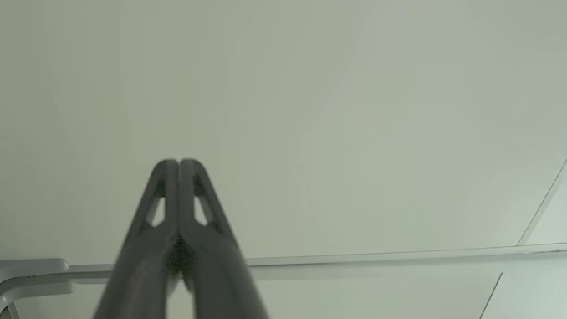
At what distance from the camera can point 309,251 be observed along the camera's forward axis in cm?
94.2

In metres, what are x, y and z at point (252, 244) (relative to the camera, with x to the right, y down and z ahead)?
(-0.067, 0.181, 0.894)

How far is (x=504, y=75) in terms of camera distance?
763mm

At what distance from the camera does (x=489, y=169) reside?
2.912ft

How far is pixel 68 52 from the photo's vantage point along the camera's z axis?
569mm

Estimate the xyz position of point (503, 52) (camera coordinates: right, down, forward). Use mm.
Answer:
(346, -173, 735)

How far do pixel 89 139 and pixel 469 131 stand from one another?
2.227ft

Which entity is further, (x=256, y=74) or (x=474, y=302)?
(x=474, y=302)

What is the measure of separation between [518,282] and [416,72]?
59.6cm

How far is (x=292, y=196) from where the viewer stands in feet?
2.739

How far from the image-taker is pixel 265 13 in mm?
610

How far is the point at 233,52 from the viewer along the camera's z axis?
63.3 cm

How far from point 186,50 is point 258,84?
0.132 metres

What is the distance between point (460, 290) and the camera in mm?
1073

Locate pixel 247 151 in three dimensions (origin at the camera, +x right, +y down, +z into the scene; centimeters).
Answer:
(-6.6, -1.5, 74.9)

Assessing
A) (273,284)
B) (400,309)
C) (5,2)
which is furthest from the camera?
(400,309)

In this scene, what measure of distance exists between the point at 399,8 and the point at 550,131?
16.20 inches

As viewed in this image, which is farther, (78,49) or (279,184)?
(279,184)

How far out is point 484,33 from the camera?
0.708 metres

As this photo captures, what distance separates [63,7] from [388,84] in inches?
20.78

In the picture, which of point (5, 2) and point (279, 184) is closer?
point (5, 2)

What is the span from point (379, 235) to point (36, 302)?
31.84 inches

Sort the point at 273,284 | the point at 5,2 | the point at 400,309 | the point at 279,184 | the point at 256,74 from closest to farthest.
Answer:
the point at 5,2
the point at 256,74
the point at 279,184
the point at 273,284
the point at 400,309
